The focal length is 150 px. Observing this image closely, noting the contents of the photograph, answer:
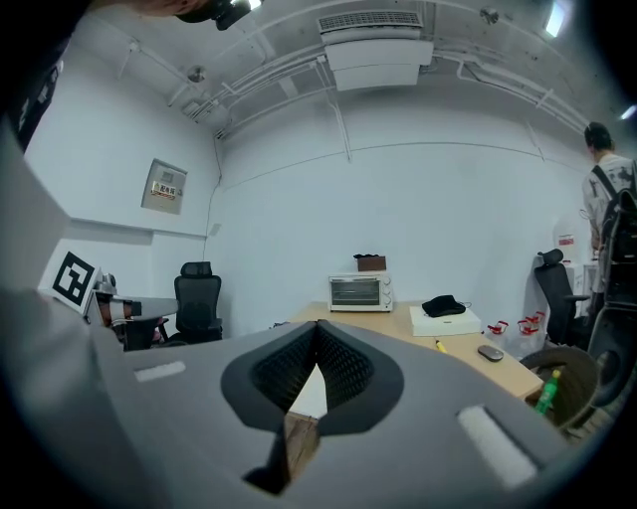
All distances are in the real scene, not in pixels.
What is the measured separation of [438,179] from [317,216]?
3.707 feet

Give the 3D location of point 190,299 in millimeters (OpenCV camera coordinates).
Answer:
(-1256, 498, 1171)

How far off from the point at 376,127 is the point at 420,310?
1622 millimetres

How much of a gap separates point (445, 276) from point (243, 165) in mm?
2456

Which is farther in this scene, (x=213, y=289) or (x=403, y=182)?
(x=213, y=289)

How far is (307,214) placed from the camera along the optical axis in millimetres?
1356

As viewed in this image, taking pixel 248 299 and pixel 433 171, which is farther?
pixel 248 299

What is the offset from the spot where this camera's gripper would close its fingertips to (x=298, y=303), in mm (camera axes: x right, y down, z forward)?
(-184, 452, 1228)

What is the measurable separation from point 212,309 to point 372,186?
1.869 m

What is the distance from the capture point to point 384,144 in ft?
3.855

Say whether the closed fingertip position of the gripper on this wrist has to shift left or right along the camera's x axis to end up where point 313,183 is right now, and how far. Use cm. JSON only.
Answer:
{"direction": "left", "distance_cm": 4.7}

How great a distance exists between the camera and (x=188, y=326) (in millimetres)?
1079

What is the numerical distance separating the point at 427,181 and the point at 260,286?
1855mm

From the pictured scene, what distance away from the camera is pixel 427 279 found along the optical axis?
1029 mm

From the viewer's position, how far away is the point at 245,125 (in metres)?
1.659

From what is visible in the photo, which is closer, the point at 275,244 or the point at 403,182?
the point at 403,182

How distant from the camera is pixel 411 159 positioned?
3.608ft

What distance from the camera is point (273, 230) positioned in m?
1.455

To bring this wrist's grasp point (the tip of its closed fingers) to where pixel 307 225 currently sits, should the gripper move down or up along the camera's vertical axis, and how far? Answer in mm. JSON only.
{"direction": "up", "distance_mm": 271}

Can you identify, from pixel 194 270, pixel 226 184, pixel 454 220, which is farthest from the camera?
pixel 226 184

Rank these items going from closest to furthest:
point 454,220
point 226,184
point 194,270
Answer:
point 454,220
point 194,270
point 226,184

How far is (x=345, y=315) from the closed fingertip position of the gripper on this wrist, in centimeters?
90.4

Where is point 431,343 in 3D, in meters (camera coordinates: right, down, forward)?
(0.454, 0.381, 0.463)

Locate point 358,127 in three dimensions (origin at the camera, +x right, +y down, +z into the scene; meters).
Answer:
(0.406, -1.233, 1.256)

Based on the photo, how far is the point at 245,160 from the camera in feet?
5.444

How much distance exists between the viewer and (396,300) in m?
1.089

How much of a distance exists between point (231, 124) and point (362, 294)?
2606 mm
